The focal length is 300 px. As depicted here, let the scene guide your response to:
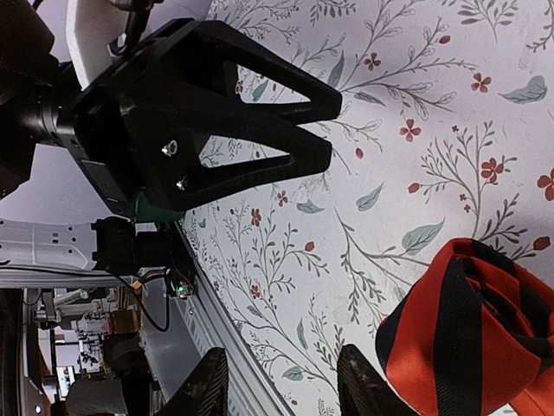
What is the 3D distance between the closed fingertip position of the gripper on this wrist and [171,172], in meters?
0.085

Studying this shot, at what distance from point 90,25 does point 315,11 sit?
21.4 centimetres

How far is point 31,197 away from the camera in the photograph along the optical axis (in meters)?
0.492

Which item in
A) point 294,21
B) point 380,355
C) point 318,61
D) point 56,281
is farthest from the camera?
point 56,281

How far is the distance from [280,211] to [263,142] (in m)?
0.163

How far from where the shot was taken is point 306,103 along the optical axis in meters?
0.142

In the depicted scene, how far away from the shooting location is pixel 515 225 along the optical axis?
0.380 ft

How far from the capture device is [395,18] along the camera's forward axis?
0.171m

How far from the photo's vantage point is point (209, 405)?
6.8 centimetres

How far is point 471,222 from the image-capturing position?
0.447ft

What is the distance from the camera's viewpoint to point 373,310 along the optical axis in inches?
7.27

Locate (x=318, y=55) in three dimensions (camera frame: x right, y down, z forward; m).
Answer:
(0.035, -0.131, 0.233)

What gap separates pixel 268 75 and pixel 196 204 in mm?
69

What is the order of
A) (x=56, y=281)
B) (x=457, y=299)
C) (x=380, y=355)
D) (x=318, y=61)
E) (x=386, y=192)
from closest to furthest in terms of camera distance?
(x=457, y=299) < (x=380, y=355) < (x=386, y=192) < (x=318, y=61) < (x=56, y=281)

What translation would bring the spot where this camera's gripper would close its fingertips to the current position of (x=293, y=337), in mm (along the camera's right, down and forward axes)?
(12, 66, 154)

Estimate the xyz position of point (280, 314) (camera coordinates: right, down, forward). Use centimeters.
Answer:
(0.2, 10.0, 26.2)

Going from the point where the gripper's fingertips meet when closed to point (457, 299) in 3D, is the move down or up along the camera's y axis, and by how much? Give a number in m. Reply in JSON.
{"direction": "up", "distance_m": 0.019}

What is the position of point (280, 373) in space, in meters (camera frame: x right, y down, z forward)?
(0.002, 0.166, 0.260)

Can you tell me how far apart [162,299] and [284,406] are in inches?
16.09

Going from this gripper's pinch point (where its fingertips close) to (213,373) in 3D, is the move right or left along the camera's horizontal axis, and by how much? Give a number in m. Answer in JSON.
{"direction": "left", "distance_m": 0.020}

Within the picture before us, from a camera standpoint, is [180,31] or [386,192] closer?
[180,31]

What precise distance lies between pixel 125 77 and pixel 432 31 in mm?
178

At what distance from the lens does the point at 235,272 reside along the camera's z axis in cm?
33.2

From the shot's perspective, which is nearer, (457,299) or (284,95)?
(457,299)

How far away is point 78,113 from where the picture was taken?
0.091m

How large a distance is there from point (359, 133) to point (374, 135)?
13 mm

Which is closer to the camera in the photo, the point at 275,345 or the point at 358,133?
the point at 358,133
